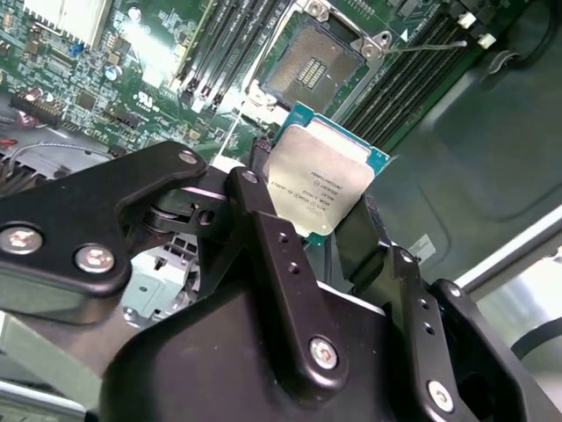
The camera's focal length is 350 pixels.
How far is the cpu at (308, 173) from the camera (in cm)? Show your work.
True size ~ 4.2 cm
Opposite edges: (271, 150), (355, 202)
Size in the image = sqrt((355 - 271)**2 + (202 - 150)**2) = 99 px
Distance = focal length * true size / size in the image = 350 * 4.2 / 99 = 14.8 cm
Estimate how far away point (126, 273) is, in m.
0.065
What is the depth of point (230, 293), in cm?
7.5
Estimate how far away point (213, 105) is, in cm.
26.5
